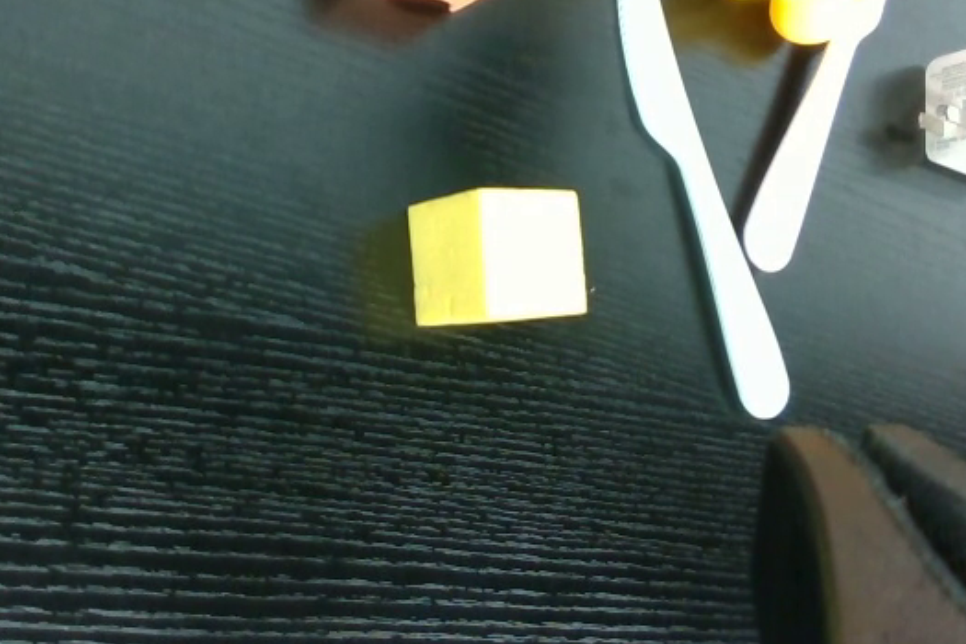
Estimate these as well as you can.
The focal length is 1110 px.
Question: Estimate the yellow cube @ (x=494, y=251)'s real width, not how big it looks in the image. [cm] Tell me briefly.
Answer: Approximately 5.1 cm.

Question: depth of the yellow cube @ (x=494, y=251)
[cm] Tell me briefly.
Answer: Maybe 31.2 cm.

